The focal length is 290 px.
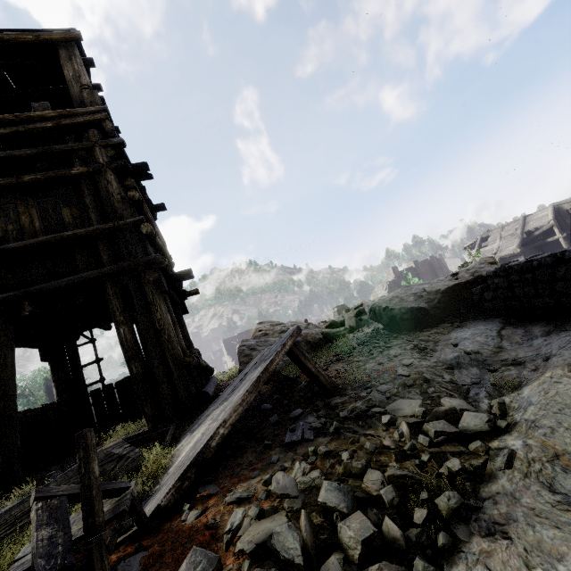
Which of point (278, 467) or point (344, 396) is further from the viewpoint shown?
point (344, 396)

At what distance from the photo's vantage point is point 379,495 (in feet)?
5.15

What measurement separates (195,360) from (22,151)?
519cm

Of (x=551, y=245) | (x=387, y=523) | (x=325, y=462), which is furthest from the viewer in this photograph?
(x=551, y=245)

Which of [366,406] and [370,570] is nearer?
[370,570]

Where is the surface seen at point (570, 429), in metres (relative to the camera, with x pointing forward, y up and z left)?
(1.64, -0.83, -1.64)

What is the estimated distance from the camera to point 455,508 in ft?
4.22

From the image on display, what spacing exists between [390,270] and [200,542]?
145 ft

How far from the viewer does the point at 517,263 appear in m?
3.85

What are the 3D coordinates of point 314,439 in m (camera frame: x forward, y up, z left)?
(2.42, -1.31, -0.25)

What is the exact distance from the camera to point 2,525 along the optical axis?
2029 millimetres

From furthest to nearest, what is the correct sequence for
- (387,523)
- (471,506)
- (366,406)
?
(366,406), (471,506), (387,523)

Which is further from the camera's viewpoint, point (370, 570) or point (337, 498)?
point (337, 498)

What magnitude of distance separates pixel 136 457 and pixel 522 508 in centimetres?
305

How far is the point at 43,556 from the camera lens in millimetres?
1225

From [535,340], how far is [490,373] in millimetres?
786

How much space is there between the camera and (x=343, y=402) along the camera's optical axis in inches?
119

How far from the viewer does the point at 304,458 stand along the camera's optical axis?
215 cm

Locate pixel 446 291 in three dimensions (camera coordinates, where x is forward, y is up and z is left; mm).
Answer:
(5457, -111, -3078)

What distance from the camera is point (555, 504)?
1.25 m

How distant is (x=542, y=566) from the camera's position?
102 cm

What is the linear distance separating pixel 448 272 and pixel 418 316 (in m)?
49.8

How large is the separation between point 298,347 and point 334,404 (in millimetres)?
742
